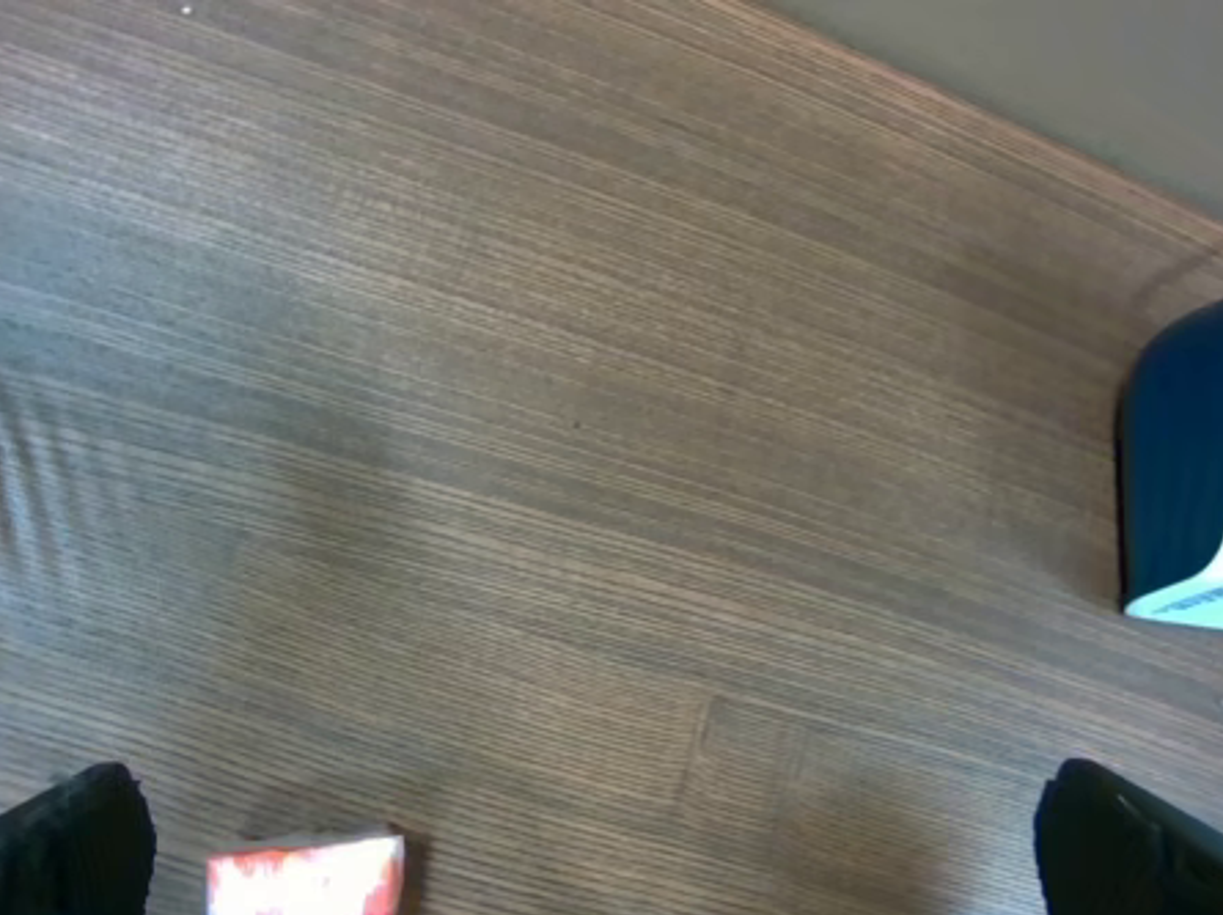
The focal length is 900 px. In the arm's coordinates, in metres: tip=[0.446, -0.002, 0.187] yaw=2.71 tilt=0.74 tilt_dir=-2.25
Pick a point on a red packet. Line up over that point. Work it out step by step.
Red packet: pixel (300, 897)
Where the gripper would land: (455, 755)
Gap right in the image ≈ -0.042 m
Gap up in the image ≈ -0.036 m
Image right, in the arm's axes = (cos(yaw), sin(yaw)) = (cos(2.71), sin(2.71)) = (-0.908, 0.418)
Image up, in the arm's axes = (-sin(yaw), cos(yaw)) = (-0.418, -0.908)
Move = gap right · image right + gap up · image up = -0.042 · (-0.908, 0.418) + (-0.036) · (-0.418, -0.908) = (0.053, 0.015) m
Goal = tip + move = (0.446, -0.002) + (0.053, 0.015) = (0.499, 0.013) m
Length of the move = √(0.053² + 0.015²) = 0.055 m
Already lined up (within 0.02 m)? 0.055 ≥ 0.02, so no
